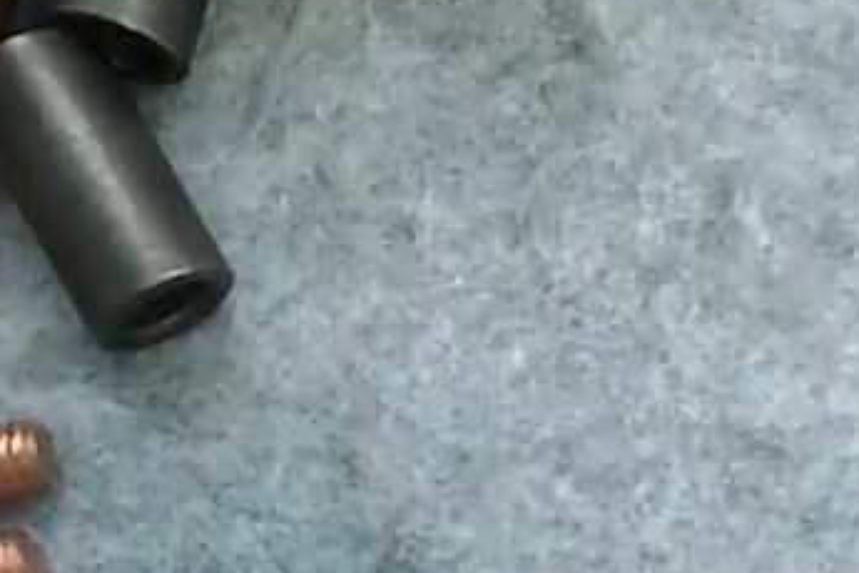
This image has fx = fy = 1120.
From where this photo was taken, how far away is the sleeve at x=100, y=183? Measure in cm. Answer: Close to 13.3 centimeters.
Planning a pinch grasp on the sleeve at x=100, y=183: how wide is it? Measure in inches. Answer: Around 0.7 inches across.
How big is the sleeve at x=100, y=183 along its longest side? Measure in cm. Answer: Best guess, 4.0 centimeters.
